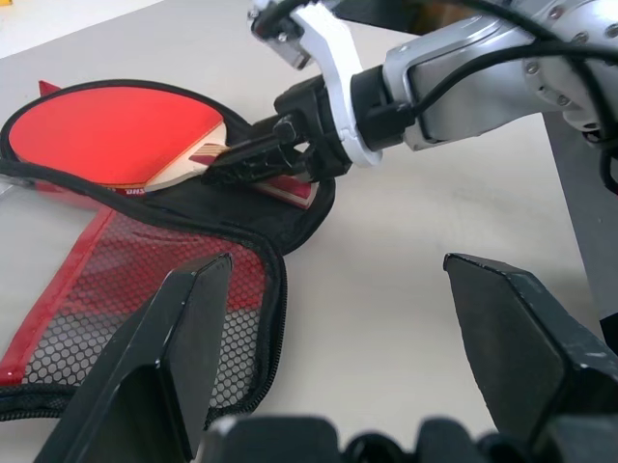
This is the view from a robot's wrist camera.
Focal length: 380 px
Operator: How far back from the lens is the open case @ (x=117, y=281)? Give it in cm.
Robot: ~21.1 centimetres.
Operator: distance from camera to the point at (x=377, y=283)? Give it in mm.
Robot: ~245 millimetres.
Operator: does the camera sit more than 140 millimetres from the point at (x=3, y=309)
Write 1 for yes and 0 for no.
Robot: 1
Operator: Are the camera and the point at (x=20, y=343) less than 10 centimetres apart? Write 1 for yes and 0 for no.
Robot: 0
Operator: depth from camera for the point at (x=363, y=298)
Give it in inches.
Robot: ~9.2 inches.
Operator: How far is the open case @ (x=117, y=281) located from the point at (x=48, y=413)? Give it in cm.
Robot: ~7.1 centimetres.
